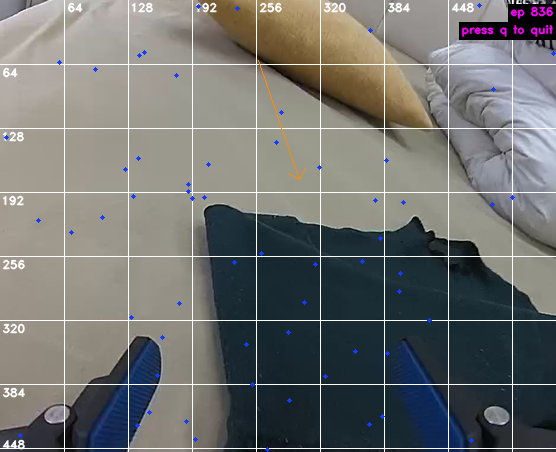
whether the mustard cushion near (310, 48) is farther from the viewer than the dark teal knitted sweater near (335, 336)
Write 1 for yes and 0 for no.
1

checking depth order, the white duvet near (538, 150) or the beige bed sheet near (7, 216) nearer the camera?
the beige bed sheet

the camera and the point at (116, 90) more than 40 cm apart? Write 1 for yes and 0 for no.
0

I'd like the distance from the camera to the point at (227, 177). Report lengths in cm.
29.4 cm

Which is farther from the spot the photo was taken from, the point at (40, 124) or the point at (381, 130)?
the point at (381, 130)

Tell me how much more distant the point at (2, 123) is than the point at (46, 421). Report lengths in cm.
15.1 cm

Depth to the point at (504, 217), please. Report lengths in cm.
59.3 cm

